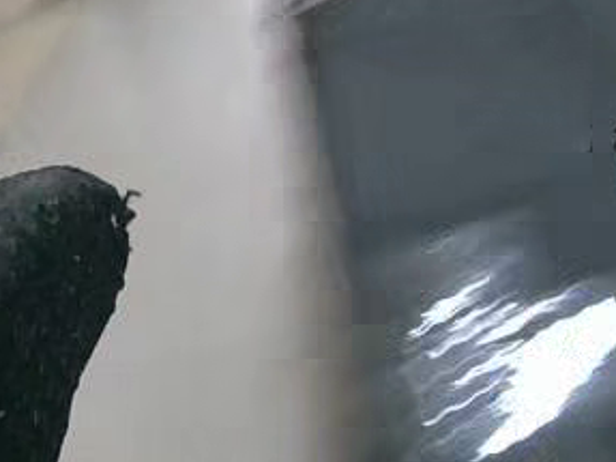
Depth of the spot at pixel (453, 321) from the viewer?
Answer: 12.5 inches.
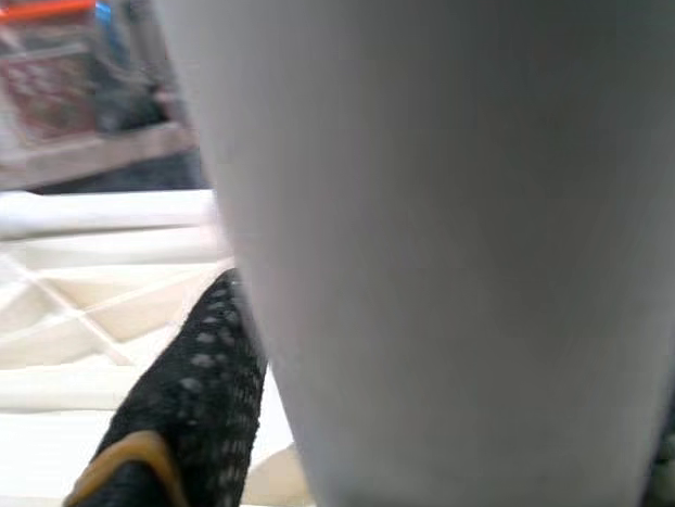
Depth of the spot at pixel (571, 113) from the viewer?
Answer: 1.7 inches.
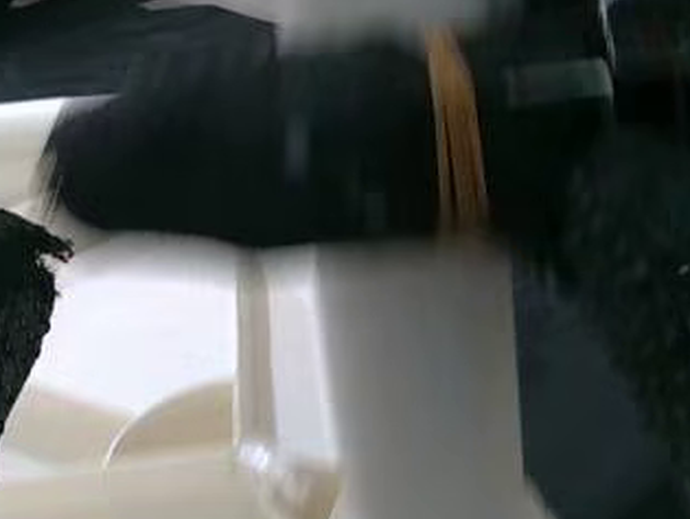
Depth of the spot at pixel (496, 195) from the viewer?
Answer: 3.9 inches.
